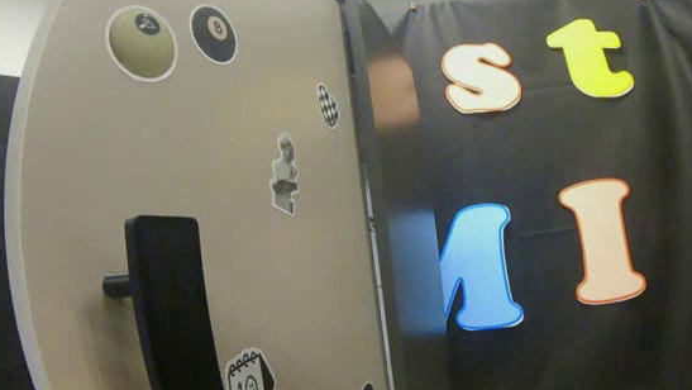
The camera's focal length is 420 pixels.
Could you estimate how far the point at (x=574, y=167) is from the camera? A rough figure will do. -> 74 cm
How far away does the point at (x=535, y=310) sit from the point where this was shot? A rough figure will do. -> 71 cm
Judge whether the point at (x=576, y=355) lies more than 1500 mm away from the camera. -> no
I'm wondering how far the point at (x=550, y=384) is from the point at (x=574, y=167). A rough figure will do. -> 51 cm
